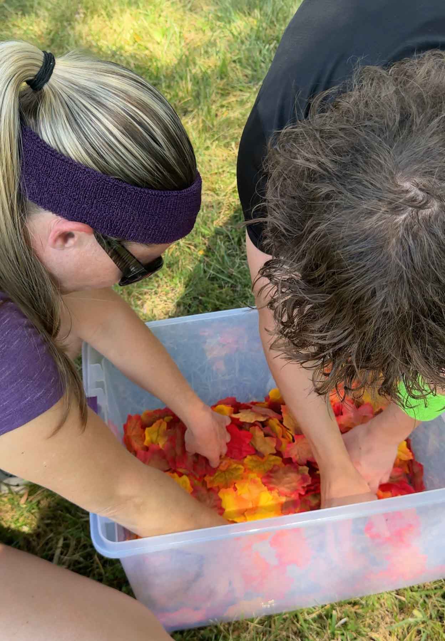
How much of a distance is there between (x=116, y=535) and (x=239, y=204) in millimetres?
1309

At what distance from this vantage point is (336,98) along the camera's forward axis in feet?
2.64

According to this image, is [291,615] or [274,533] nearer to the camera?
[274,533]

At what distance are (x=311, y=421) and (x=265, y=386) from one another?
52 cm

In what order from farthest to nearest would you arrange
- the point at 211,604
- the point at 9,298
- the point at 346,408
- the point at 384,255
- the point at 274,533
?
the point at 346,408 → the point at 211,604 → the point at 274,533 → the point at 9,298 → the point at 384,255

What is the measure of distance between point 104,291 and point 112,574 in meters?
0.72

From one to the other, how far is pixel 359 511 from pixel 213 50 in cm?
217

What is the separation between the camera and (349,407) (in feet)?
4.62

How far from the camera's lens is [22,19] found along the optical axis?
272 cm

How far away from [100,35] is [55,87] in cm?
215

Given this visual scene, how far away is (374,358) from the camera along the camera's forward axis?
2.30ft

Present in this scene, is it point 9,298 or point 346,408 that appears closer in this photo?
point 9,298

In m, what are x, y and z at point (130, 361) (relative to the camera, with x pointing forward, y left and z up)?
(1.24, 0.21, -0.10)

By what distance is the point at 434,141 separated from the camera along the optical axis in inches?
24.5

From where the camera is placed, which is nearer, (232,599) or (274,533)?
(274,533)

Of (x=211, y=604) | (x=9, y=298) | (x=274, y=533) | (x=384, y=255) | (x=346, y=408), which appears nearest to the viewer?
(x=384, y=255)

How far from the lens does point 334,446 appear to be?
111 centimetres

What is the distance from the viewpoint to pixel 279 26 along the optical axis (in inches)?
97.0

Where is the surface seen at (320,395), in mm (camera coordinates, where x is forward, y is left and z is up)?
(871, -157, -121)

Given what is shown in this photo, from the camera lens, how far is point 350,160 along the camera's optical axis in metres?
0.66

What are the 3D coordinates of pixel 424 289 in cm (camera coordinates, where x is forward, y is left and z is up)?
(62, -23, 4)

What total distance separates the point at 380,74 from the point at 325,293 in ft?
1.11

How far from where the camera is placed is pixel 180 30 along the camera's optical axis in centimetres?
254
